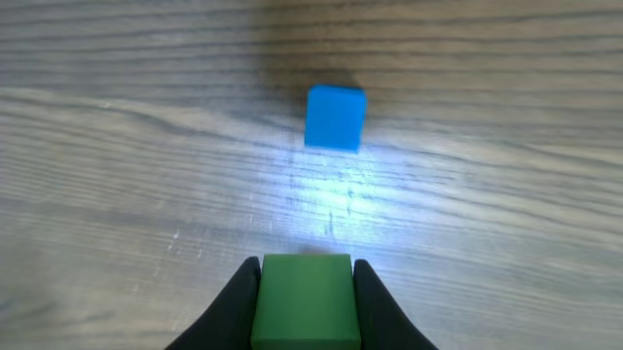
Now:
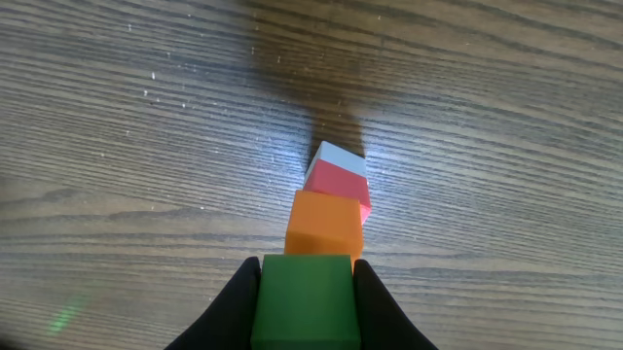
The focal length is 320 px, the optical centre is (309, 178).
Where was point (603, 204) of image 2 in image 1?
[549, 322]
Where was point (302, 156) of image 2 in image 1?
hidden
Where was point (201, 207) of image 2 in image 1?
hidden
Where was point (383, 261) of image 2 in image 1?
out of view
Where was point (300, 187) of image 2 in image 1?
hidden
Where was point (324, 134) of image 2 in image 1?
hidden
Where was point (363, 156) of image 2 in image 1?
hidden
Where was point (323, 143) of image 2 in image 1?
hidden
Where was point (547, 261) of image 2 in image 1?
out of view
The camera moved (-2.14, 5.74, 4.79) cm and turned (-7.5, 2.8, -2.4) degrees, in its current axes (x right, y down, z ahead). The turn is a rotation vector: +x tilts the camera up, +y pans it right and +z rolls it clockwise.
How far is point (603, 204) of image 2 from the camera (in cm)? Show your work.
In image 1: (549, 322)
Lens distortion: small
Without the rotation = (549, 322) rotated by (7.5, -2.8, 2.4) degrees = (510, 279)
Parallax in x = 510 - 603 = -93 px
Pixels from centre = 510 - 309 = 201 px
Depth = (focal length × move right - pixels from centre × move ahead) / parallax = (320 × (-2.14) - 201 × 4.79) / (-93) = (-684.8 - 962.79) / (-93) = -1647.59 / (-93) = 17.7 cm
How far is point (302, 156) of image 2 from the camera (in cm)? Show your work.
In image 1: hidden, so can't triangulate
Estimated depth ≈ 17.5 cm
